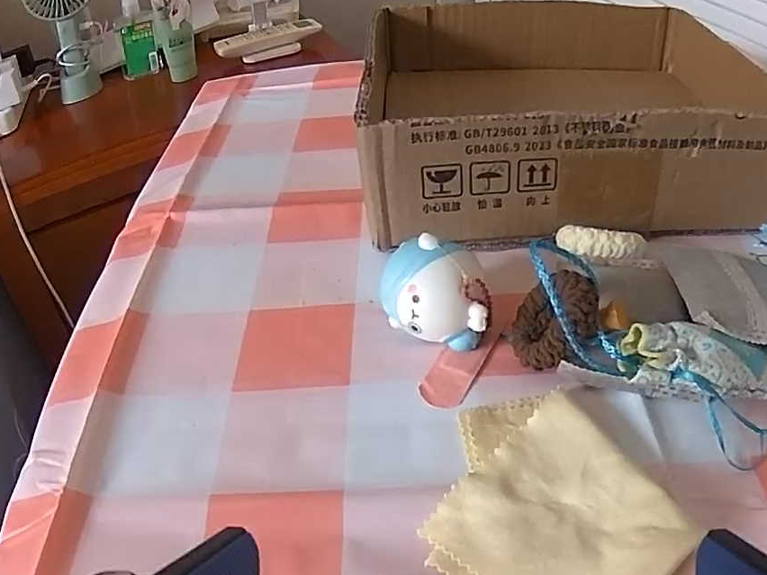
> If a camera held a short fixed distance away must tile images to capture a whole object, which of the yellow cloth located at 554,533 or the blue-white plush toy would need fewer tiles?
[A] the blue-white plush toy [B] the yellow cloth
A
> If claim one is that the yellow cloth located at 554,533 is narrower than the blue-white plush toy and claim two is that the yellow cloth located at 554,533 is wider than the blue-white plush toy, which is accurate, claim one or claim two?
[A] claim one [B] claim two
B
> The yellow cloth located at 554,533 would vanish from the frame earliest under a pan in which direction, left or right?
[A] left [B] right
A
